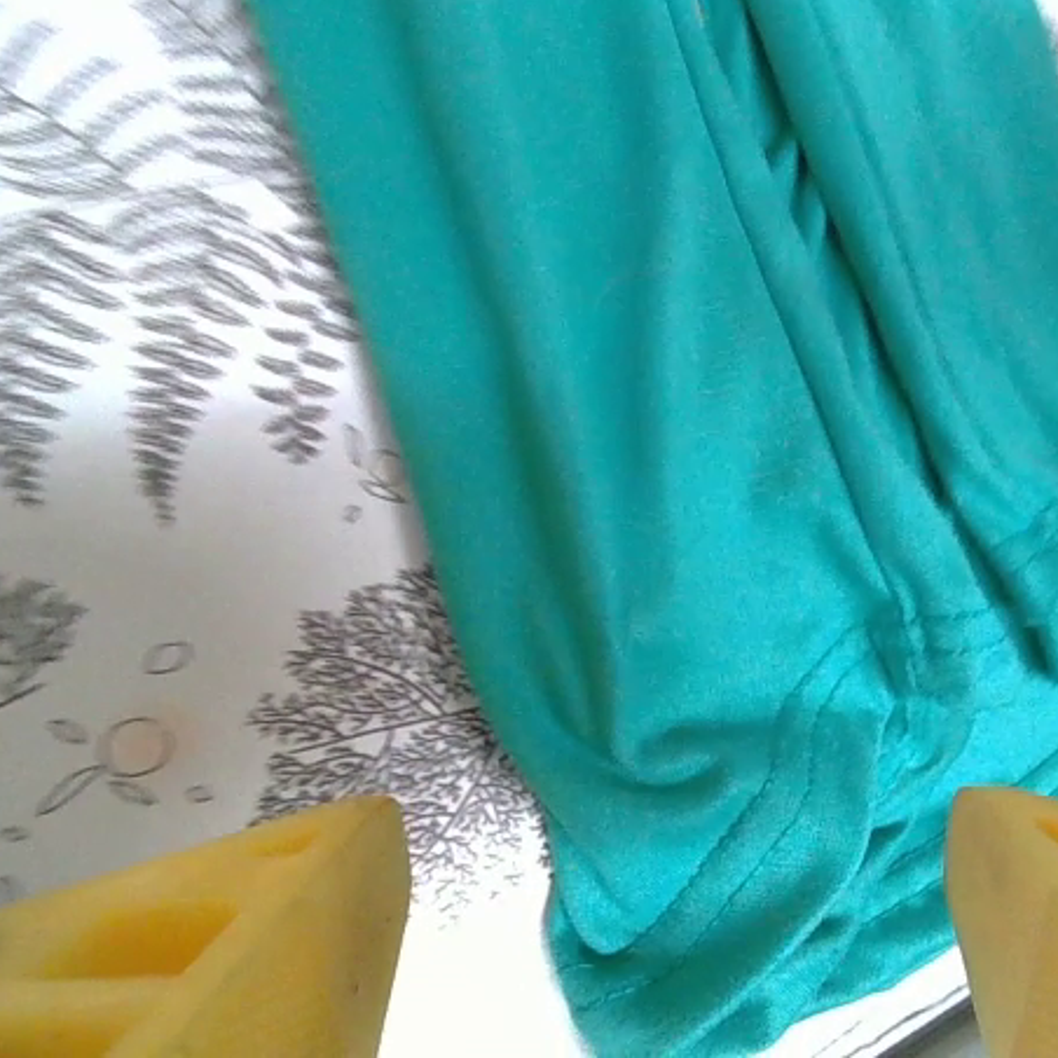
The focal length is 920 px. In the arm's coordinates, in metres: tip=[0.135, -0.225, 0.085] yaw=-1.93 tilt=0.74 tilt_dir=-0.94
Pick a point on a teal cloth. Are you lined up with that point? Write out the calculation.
Teal cloth: pixel (822, 520)
Spot straight below the gripper: (494, 755)
Error right in the picture ≈ 0.066 m
Error up in the picture ≈ 0.042 m
Picture right, in the arm's axes = (cos(yaw), sin(yaw)) = (cos(-1.93), sin(-1.93)) = (-0.352, -0.936)
Picture up, in the arm's axes = (-sin(yaw), cos(yaw)) = (0.936, -0.352)
Move = error right × picture right + error up × picture up = 0.066 × (-0.352, -0.936) + 0.042 × (0.936, -0.352) = (0.016, -0.077) m
Goal = tip + move = (0.135, -0.225) + (0.016, -0.077) = (0.151, -0.302) m
Length of the move = √(0.016² + (-0.077)²) = 0.079 m
Lined up (within 0.02 m)? 0.079 ≥ 0.02, so no
